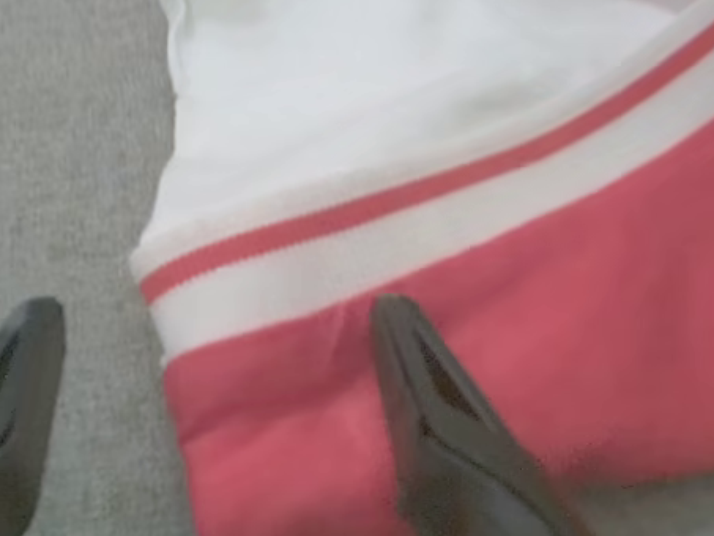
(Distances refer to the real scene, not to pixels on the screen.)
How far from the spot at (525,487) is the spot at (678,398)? 4.2 centimeters
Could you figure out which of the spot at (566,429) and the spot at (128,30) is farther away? The spot at (128,30)
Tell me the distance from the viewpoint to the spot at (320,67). 14.8 centimeters
